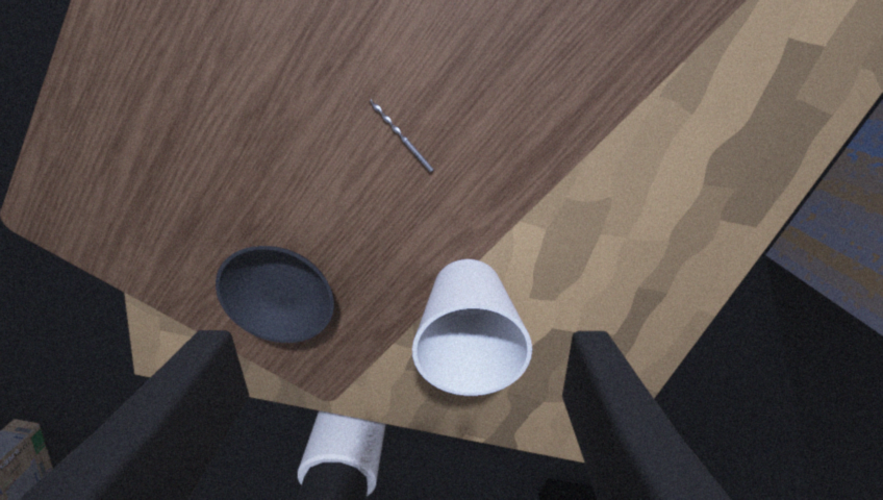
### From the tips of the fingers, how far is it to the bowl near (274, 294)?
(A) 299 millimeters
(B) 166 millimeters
A

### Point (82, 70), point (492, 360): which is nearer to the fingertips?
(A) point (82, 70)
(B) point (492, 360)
B

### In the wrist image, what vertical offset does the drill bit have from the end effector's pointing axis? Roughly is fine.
up 10 millimeters

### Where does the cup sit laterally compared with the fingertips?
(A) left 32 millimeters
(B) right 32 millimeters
B

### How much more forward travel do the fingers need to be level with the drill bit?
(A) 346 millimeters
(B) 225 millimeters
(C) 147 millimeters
B

